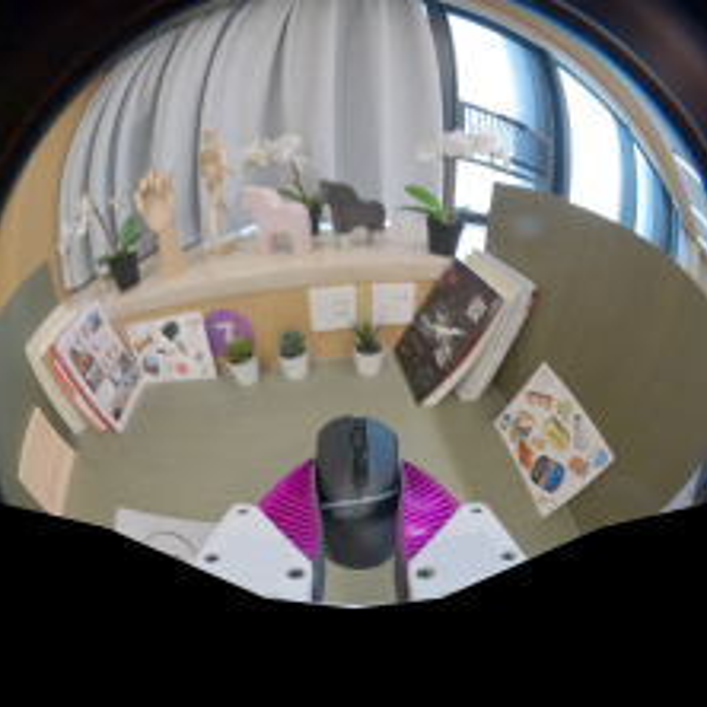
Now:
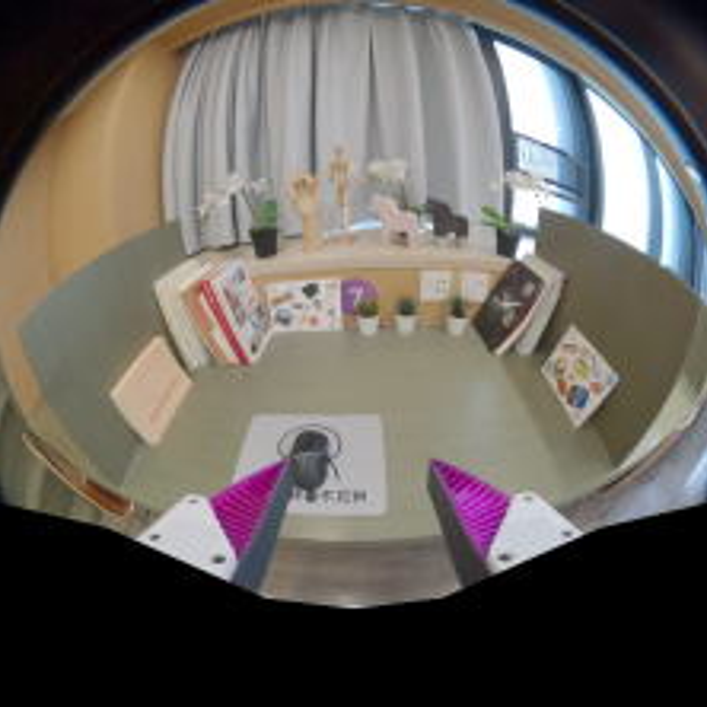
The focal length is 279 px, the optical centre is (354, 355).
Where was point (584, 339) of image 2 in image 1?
[563, 388]
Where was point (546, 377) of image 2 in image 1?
[501, 436]
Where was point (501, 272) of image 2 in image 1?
[434, 280]
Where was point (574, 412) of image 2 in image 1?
[541, 494]
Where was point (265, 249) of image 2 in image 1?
[127, 280]
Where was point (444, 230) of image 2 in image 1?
[348, 225]
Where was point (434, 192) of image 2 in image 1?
[343, 175]
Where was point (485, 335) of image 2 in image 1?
[411, 375]
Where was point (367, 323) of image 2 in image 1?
[241, 370]
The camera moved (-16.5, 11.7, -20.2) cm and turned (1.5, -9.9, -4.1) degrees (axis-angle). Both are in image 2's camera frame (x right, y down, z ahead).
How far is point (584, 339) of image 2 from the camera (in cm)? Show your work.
Match in image 1: (563, 388)
Lens distortion: too large to triangulate
Depth by eye ≈ 46.5 cm
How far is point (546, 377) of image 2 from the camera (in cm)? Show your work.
Match in image 1: (501, 436)
Lens distortion: too large to triangulate
Depth by eye ≈ 57.1 cm
